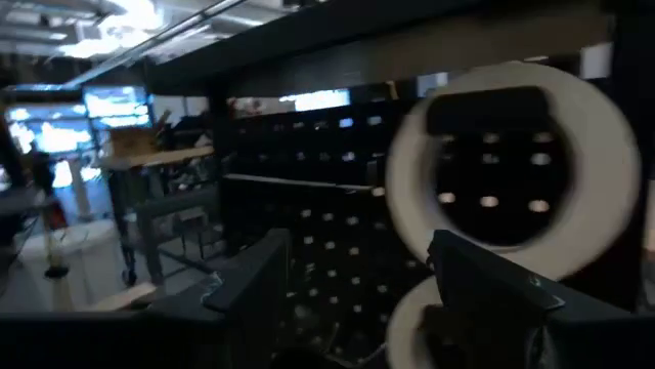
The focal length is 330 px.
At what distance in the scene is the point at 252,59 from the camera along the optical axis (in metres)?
0.235

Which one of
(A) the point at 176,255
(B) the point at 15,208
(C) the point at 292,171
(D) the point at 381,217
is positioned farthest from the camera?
(A) the point at 176,255

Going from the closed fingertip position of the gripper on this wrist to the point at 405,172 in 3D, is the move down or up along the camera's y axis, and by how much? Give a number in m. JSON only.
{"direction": "up", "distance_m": 0.026}

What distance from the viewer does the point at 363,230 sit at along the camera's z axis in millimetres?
311

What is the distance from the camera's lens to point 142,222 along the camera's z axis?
2.065 metres

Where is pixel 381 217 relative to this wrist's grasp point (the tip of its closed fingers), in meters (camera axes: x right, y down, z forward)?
(0.035, 0.010, 0.187)

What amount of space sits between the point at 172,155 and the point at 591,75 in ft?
7.208

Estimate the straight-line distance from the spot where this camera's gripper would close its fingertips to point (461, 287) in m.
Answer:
0.033

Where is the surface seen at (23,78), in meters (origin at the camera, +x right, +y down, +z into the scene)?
(-3.749, -1.309, 4.013)

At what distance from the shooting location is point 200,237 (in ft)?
9.218

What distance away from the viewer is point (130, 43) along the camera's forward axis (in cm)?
444.5

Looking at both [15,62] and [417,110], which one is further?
[15,62]

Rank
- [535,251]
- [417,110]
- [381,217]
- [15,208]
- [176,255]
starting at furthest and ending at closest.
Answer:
[176,255] > [15,208] > [381,217] > [417,110] > [535,251]

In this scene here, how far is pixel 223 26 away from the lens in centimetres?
451.1

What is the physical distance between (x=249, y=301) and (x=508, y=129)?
0.135m

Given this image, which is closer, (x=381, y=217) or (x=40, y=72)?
(x=381, y=217)

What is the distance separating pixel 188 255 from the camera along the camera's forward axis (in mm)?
2874

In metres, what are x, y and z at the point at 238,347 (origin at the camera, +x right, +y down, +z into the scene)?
(-0.018, 0.032, 0.066)

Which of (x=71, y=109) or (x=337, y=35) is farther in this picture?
(x=71, y=109)

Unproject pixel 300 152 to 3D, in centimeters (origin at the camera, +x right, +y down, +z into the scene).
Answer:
(-3.1, -3.5, 34.7)

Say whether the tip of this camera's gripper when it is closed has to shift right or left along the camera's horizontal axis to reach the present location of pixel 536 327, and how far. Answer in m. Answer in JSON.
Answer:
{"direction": "right", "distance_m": 0.028}

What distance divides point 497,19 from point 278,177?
0.881ft

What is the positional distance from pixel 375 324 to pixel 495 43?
26.2 centimetres

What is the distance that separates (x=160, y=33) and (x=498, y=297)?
529.5cm

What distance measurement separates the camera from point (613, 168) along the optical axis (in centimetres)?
12.3

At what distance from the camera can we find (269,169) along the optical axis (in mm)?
386
